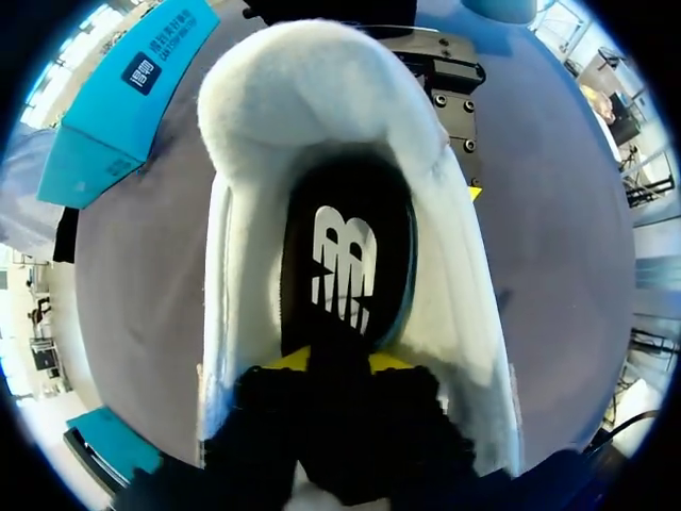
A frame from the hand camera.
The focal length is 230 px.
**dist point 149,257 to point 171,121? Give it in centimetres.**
16.1 cm

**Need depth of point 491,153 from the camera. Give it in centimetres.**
12.8 cm

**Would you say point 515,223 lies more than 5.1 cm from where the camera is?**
Yes

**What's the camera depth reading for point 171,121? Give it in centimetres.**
17.2 cm

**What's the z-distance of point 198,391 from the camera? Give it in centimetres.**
15.0 cm

